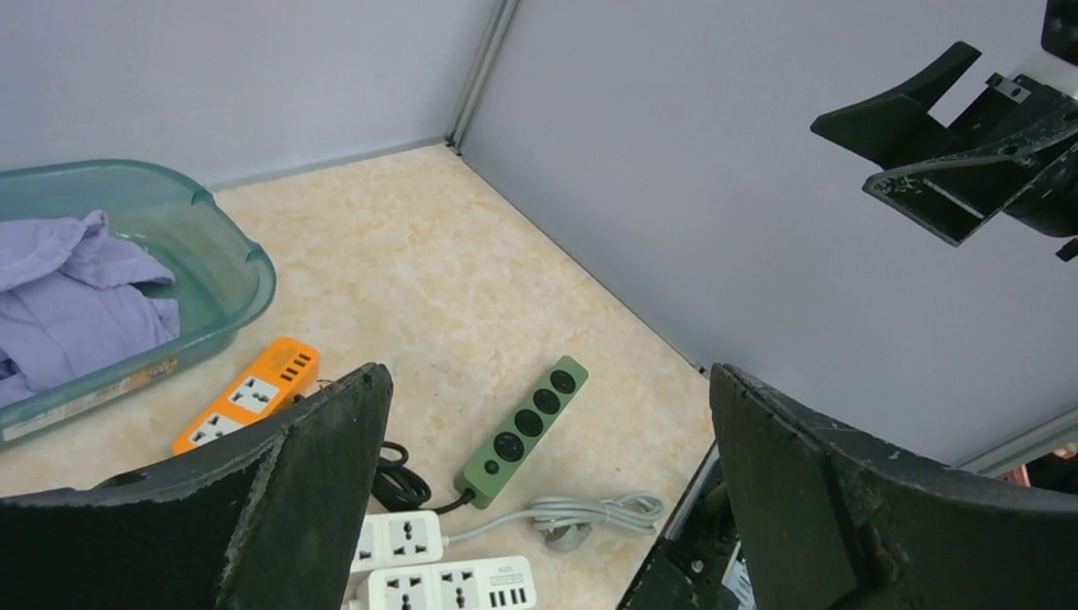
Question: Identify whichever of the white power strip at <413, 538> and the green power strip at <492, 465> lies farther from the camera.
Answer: Looks like the green power strip.

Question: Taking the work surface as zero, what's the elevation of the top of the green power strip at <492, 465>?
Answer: It reaches 3.1 centimeters.

